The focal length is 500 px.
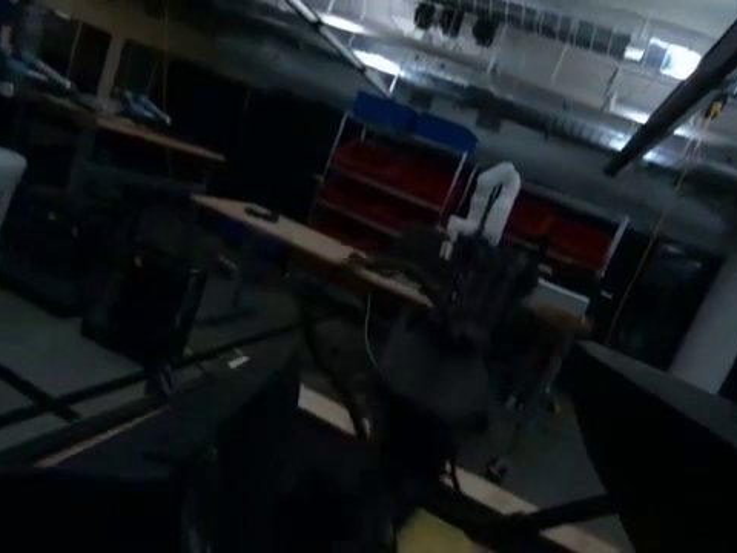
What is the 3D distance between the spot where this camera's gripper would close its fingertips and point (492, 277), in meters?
0.380

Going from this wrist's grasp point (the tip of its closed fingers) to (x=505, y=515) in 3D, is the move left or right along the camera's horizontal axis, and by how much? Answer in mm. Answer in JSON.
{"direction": "right", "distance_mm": 181}

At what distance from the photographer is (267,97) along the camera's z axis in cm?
436.5

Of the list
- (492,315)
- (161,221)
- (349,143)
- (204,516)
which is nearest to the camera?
(204,516)

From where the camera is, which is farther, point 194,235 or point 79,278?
point 194,235

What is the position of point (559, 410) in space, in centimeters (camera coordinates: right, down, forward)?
(151.4, 106.4, 384.3)

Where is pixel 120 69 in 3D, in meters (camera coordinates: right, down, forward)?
(-2.192, -1.829, 4.504)

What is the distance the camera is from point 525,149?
13.881 feet

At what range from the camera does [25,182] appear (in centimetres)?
312.7

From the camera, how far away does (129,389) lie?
88.39 inches

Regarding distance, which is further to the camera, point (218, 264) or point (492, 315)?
point (218, 264)

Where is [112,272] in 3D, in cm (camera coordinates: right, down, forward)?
(-129.1, -1.9, 257.2)

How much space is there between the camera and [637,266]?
4.130 m

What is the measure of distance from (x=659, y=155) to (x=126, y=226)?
13.323 feet

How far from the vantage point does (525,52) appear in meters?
3.936

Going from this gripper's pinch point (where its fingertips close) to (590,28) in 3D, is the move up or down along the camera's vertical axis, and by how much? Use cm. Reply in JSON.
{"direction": "up", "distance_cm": 169.7}

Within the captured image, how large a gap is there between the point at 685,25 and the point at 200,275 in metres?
3.297

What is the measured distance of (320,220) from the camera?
4.179m

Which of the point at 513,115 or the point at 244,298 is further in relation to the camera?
the point at 513,115

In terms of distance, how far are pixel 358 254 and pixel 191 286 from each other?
1.123 m

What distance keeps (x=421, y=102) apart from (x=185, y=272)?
2.732m

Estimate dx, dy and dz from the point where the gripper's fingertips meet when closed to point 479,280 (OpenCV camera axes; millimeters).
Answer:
(90, -16, 360)

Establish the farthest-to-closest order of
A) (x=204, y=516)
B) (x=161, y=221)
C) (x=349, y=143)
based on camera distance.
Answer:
1. (x=349, y=143)
2. (x=161, y=221)
3. (x=204, y=516)

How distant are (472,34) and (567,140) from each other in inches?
46.80

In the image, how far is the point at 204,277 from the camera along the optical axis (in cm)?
262.6

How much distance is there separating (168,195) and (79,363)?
1718 mm

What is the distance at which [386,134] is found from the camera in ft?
13.421
